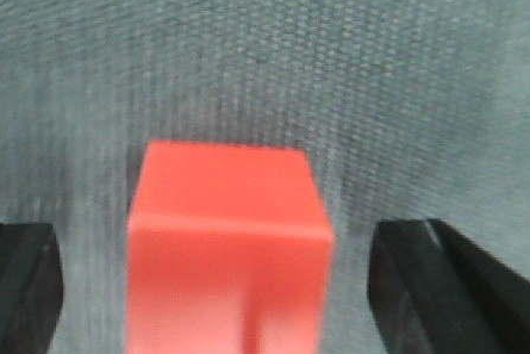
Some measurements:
How big is the gap between the gripper tips and the magnetic block at column 234, row 238? Say it as you would aloud.
two centimetres
